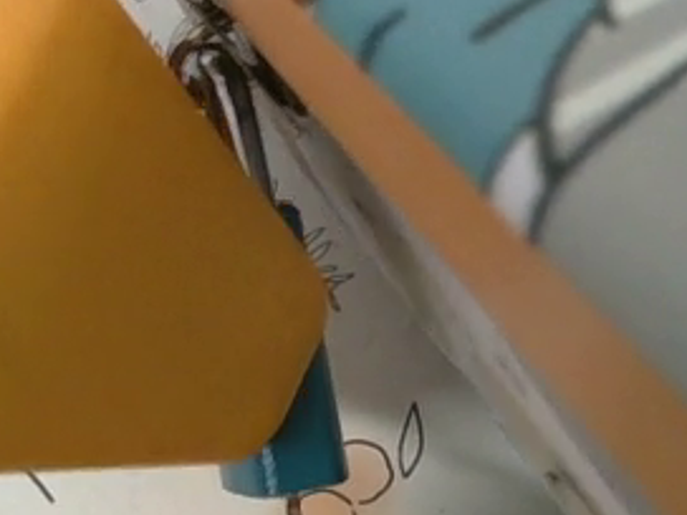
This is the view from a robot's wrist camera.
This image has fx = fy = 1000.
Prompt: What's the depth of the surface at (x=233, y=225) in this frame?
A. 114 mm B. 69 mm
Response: B. 69 mm

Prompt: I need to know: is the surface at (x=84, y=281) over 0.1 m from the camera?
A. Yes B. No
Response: B. No

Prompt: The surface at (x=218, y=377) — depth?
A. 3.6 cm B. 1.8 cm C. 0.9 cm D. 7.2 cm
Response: D. 7.2 cm

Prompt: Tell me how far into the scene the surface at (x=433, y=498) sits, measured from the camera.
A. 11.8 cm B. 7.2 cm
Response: A. 11.8 cm

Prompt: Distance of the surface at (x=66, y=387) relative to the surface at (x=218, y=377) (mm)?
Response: 14 mm.

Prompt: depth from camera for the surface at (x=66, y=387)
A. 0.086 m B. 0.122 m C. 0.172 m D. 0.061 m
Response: D. 0.061 m

